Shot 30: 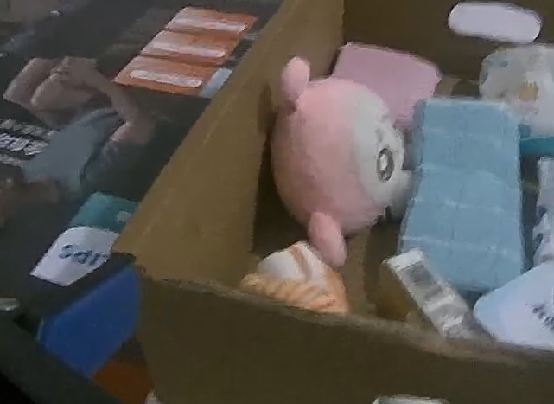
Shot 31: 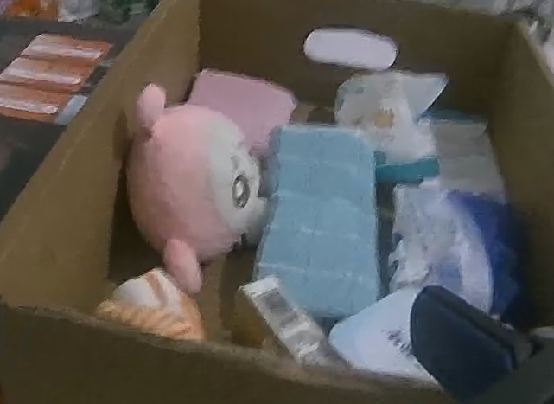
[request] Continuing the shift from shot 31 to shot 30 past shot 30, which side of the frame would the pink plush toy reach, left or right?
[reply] right
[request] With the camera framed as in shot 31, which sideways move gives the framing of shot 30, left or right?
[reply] left
